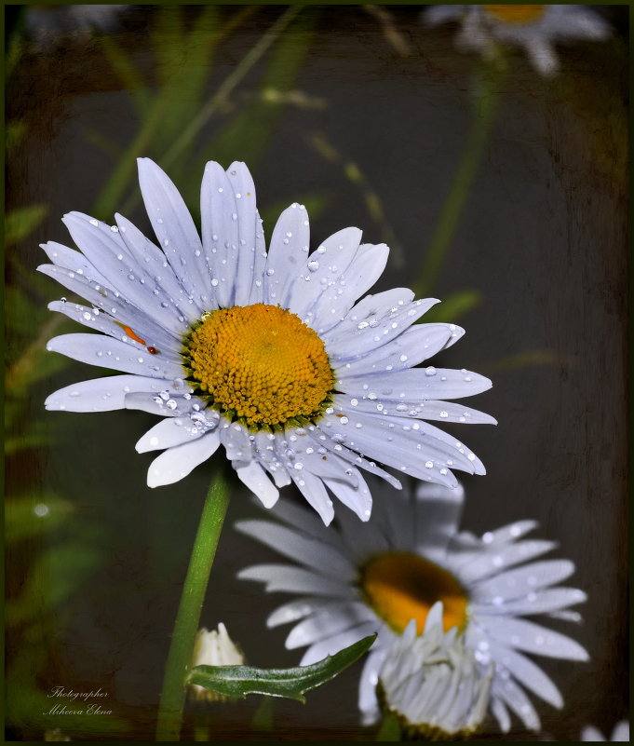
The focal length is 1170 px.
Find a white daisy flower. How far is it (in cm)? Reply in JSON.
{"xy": [259, 345], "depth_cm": 12.6}
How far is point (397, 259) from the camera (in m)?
0.13
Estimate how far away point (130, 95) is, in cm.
13.4
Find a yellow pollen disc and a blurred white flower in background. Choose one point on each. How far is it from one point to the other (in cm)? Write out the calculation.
Yellow pollen disc: pixel (261, 363), depth ≈ 12.5 cm
Blurred white flower in background: pixel (415, 582), depth ≈ 13.5 cm
Difference in the image plane ≈ 3.0 cm
Depth difference = 13.5 - 12.5 = 1.0 cm
Total distance = √(difference in the image plane² + depth difference²) = √(3.0² + 1.0²) = 3.2 cm
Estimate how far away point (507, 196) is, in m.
0.14
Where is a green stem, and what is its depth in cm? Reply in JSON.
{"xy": [190, 610], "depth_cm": 13.2}
